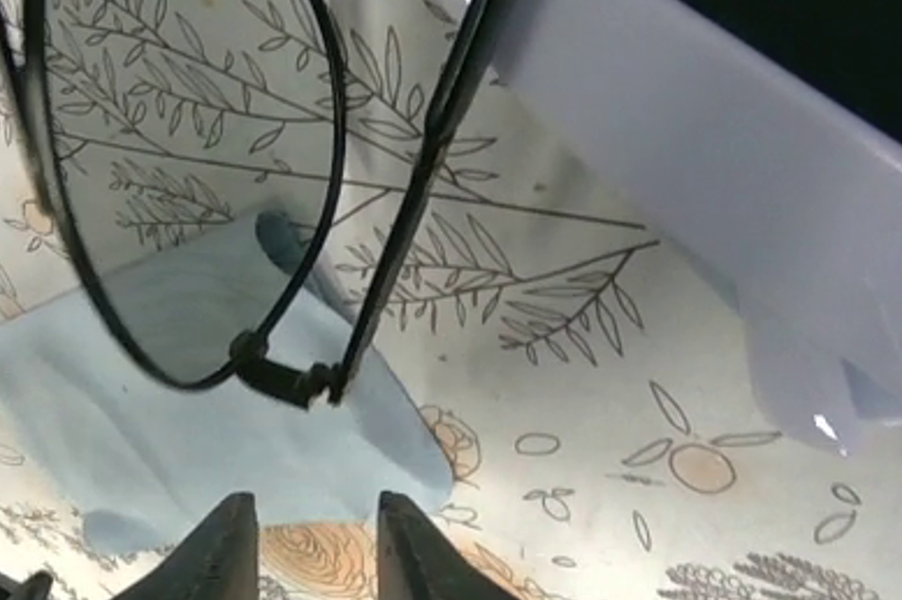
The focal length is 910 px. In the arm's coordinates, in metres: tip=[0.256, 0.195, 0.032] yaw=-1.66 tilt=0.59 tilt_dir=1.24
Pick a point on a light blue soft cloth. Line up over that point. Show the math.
Light blue soft cloth: at (144, 457)
Where the gripper would land: (388, 427)
Offset right in the image ≈ -0.066 m
Offset up in the image ≈ -0.046 m
Image right, in the arm's axes = (cos(yaw), sin(yaw)) = (cos(-1.66), sin(-1.66)) = (-0.089, -0.996)
Image up, in the arm's axes = (-sin(yaw), cos(yaw)) = (0.996, -0.089)
Move = offset right * image right + offset up * image up = -0.066 * (-0.089, -0.996) + (-0.046) * (0.996, -0.089) = (-0.040, 0.070) m
Target = tip + move = (0.256, 0.195) + (-0.040, 0.070) = (0.216, 0.265) m
Distance to move = sqrt((-0.040)^2 + 0.070^2) = 0.081 m
Already lined up (within 0.02 m)? 0.081 >= 0.02, so no
